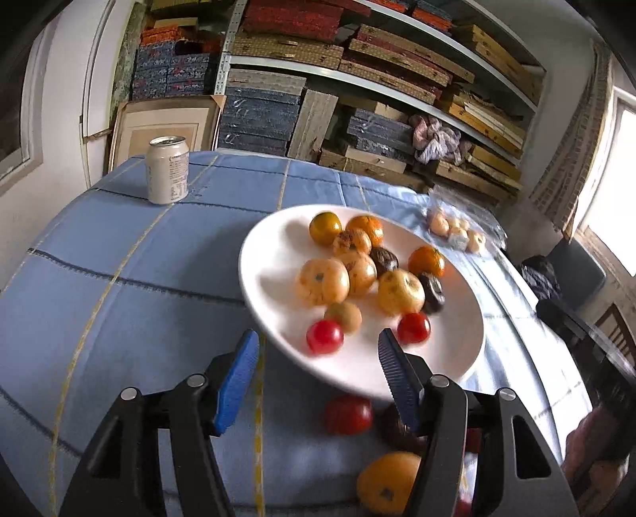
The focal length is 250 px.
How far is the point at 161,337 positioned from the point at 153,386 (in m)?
0.042

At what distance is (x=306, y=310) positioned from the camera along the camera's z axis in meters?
0.209

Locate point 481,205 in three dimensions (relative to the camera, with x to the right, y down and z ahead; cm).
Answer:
(105.7, -42.4, 129.7)

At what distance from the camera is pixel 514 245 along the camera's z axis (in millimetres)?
1260

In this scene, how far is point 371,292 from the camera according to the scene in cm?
24.6

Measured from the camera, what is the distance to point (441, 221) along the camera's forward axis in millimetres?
418

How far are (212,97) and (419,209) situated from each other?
1.070 m

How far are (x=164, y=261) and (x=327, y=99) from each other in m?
1.187

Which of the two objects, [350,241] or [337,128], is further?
[337,128]

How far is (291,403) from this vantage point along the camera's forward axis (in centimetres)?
15.1

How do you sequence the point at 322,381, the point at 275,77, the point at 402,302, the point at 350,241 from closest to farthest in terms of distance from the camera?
the point at 322,381
the point at 402,302
the point at 350,241
the point at 275,77

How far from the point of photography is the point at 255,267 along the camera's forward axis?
209mm

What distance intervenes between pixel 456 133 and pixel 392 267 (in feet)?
4.469

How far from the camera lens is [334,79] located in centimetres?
99.6

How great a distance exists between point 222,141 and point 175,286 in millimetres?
1190

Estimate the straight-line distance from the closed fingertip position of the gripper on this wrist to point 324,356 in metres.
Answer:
0.052

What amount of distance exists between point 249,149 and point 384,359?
1.298 meters

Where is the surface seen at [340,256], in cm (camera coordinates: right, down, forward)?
(2.0, -1.4, 23.2)

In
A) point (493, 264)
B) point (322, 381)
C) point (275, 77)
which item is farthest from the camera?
point (275, 77)

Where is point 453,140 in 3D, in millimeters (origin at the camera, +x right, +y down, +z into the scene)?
(747, -724, 1072)

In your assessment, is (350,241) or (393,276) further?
(350,241)

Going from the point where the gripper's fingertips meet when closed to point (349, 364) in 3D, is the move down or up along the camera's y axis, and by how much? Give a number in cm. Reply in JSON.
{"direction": "down", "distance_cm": 3.7}

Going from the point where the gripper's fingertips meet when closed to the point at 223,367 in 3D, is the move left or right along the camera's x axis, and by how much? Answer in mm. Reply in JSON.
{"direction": "left", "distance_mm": 36}

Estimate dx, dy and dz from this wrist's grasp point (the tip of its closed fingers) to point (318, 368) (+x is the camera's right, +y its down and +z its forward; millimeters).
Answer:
(0, 23, 7)

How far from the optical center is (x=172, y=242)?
0.775ft

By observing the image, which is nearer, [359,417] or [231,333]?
[359,417]

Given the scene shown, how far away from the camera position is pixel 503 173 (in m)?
1.138
